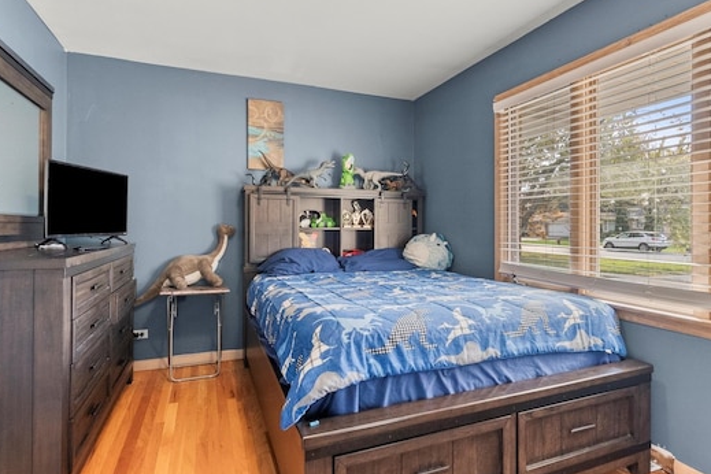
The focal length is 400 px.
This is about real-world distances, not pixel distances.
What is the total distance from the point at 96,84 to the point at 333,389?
10.8 feet

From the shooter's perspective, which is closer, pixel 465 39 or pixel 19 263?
pixel 19 263

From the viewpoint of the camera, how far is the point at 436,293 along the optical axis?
2287 millimetres

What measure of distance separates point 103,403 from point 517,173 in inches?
116

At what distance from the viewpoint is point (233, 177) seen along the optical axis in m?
3.69

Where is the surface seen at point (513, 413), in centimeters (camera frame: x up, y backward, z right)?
(-72, -162, 65)

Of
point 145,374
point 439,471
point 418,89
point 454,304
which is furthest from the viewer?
point 418,89

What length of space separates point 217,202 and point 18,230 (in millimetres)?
1513

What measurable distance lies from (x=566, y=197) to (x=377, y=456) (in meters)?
1.94

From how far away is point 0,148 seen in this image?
7.08ft

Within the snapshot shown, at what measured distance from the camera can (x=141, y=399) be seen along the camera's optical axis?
2847mm

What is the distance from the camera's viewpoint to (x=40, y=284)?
1.59m

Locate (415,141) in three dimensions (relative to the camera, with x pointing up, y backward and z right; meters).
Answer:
(1.03, -4.28, 0.66)

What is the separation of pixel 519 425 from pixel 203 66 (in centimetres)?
351

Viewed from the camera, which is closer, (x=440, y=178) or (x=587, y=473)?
(x=587, y=473)

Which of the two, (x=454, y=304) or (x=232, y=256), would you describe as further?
(x=232, y=256)

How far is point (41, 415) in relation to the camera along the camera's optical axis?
5.25ft

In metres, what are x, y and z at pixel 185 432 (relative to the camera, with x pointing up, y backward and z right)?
(-1.11, -2.37, -0.96)

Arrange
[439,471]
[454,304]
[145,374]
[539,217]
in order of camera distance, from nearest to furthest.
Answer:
[439,471] → [454,304] → [539,217] → [145,374]

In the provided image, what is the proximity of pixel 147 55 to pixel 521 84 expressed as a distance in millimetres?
2918

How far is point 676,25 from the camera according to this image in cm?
181

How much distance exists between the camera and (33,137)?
8.55 feet

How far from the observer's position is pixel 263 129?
12.3 ft
